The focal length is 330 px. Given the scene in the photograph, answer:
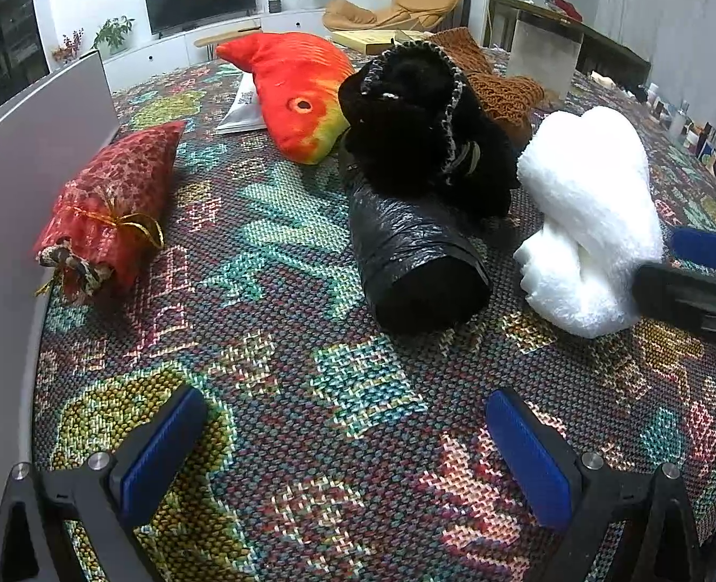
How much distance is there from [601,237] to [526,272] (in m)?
0.035

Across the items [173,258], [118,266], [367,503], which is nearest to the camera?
[367,503]

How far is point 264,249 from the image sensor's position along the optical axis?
6.03 inches

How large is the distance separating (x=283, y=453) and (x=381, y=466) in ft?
0.106

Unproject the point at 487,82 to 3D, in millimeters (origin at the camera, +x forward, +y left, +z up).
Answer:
(184, -91, 144)

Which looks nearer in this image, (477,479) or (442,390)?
(477,479)

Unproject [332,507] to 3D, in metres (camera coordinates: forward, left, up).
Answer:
(0.088, 0.007, -0.068)

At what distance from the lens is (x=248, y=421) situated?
0.343 feet

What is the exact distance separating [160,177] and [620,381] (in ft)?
0.846

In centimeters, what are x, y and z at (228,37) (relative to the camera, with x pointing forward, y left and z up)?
(173.2, 90.3, 182.8)

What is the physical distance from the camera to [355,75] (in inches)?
4.01

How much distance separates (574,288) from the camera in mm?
110

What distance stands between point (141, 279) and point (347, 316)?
0.105 metres

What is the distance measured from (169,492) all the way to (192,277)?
0.314 ft

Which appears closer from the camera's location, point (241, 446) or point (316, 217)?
point (241, 446)

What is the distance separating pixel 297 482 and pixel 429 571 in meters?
0.053

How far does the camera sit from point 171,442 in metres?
0.078

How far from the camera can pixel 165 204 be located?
0.174m

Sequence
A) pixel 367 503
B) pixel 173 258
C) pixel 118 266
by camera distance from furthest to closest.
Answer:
1. pixel 173 258
2. pixel 118 266
3. pixel 367 503

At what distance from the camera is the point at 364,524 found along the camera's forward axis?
85mm

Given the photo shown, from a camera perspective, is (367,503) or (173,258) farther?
(173,258)

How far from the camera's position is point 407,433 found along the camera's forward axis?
10.3 cm

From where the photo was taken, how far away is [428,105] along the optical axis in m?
0.094
